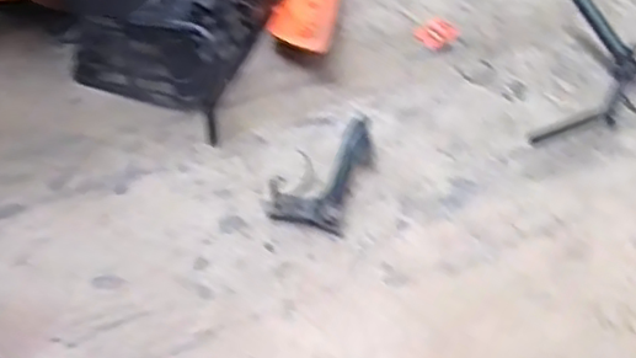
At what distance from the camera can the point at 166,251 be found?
1.090m

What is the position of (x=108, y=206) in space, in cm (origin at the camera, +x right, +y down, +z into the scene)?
(-30.5, 4.2, 114.2)

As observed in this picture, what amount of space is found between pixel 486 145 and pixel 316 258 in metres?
0.383

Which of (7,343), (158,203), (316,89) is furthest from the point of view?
(316,89)

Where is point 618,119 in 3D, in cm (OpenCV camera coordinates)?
(52.1, -10.2, 129.5)

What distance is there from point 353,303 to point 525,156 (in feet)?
1.268

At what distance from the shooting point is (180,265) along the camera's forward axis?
3.529 ft

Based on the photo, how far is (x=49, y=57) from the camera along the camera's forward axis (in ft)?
4.425

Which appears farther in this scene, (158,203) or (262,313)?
(158,203)

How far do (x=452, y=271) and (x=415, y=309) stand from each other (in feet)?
0.284

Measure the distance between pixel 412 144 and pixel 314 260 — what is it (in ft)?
0.932

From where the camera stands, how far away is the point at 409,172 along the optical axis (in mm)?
1197

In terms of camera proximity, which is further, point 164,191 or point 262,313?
point 164,191

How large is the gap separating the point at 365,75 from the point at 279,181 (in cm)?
28.7

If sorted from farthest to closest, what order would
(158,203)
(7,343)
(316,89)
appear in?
(316,89) → (158,203) → (7,343)

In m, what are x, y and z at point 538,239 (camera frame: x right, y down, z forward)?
(0.330, 0.091, 1.113)

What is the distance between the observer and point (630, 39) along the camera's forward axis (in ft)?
4.704

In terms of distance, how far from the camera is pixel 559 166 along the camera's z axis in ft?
3.907

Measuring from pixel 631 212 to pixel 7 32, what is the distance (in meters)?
1.091

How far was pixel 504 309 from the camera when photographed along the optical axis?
1.032 meters

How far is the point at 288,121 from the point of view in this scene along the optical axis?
1.279 metres

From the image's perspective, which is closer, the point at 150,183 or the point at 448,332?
the point at 448,332

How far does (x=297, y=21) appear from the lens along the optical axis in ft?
4.725
